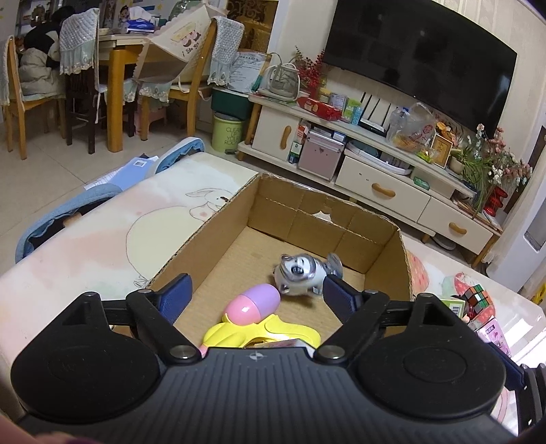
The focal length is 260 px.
distance from camera to the TV cabinet located at x=375, y=180 = 1.176 meters
range delta the dining table located at x=115, y=68 minus the silver toy animal located at x=302, y=273 = 0.797 meters
camera depth of point x=335, y=25 = 1.085 meters
3D dist the silver toy animal located at x=302, y=273 to point x=211, y=369 = 0.197 meters
sensor-to-point x=211, y=369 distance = 0.055 meters
depth of point x=405, y=204 = 1.150 meters
camera range to point x=278, y=31 = 1.266 meters
